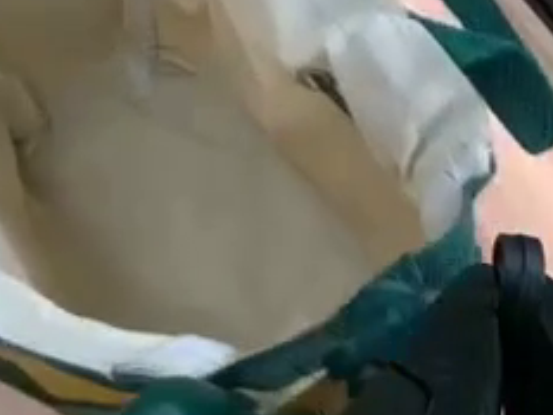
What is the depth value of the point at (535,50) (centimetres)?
roughly 33.1 centimetres
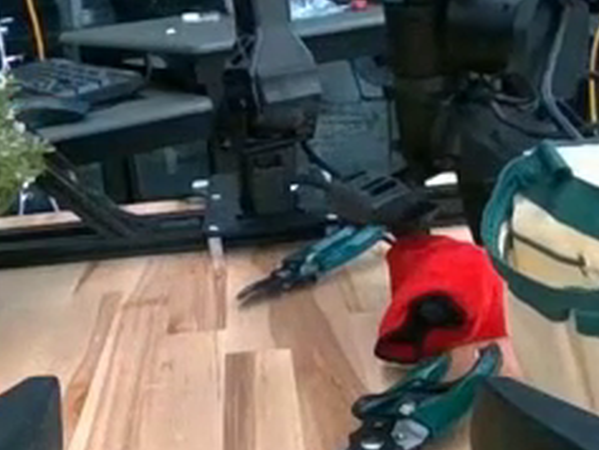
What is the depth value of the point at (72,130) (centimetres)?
roughly 112.6 centimetres
